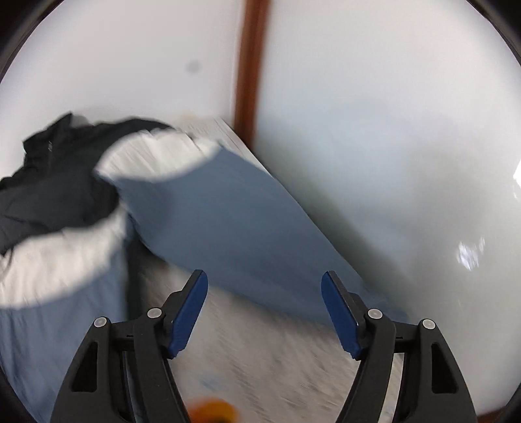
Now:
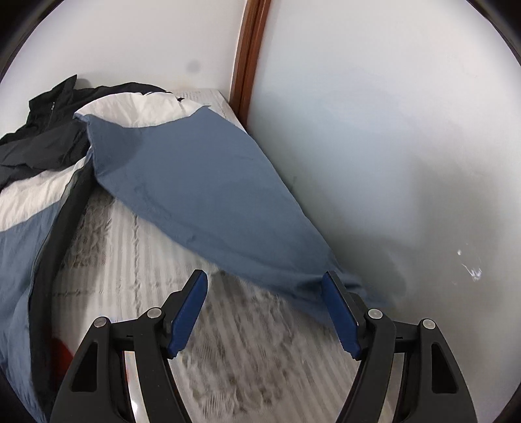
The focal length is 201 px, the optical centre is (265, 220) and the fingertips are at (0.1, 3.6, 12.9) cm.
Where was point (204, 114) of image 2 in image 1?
[224, 157]
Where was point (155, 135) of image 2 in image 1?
[182, 184]
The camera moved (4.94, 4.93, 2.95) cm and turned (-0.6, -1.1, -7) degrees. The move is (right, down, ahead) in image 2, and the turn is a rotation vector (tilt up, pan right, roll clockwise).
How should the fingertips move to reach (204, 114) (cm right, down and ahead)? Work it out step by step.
Same point in image 1: (224, 157)
Lens distortion: too large to triangulate
Depth ≈ 25.2 cm
Right of the camera ≈ -8.9 cm
Down from the camera ≈ -15.4 cm
From the fingertips = (right, down, depth) − fingertips = (-8.9, -15.4, 25.2) − (0.1, 3.6, 12.9) = (-9.0, -19.0, 12.3) cm
Would closing now pinch that exact spot? no
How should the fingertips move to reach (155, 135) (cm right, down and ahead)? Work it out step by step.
Same point in image 1: (182, 184)
Lens distortion: too large to triangulate
Depth ≈ 20.7 cm
Right of the camera ≈ -13.8 cm
Down from the camera ≈ -10.6 cm
From the fingertips = (right, down, depth) − fingertips = (-13.8, -10.6, 20.7) − (0.1, 3.6, 12.9) = (-13.9, -14.2, 7.8) cm
Would closing now pinch that exact spot? no
